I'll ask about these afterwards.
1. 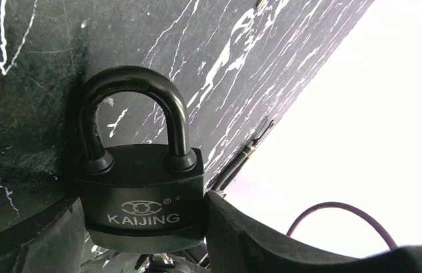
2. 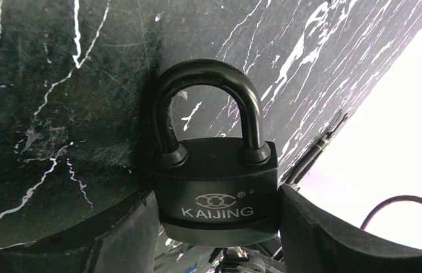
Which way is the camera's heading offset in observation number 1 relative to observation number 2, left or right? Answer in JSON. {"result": "right"}
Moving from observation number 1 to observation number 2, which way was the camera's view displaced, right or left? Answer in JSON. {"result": "left"}
